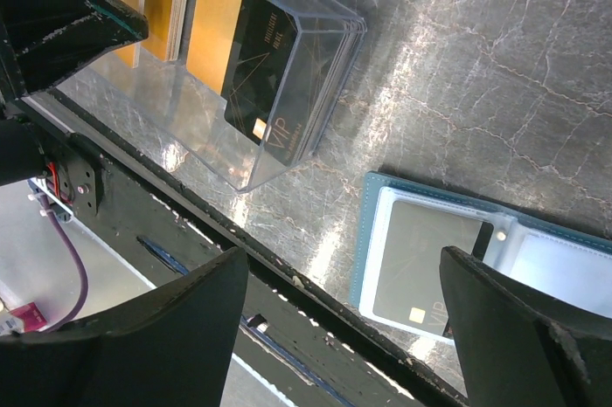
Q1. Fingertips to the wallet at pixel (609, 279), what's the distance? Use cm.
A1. Close to 12.6 centimeters.

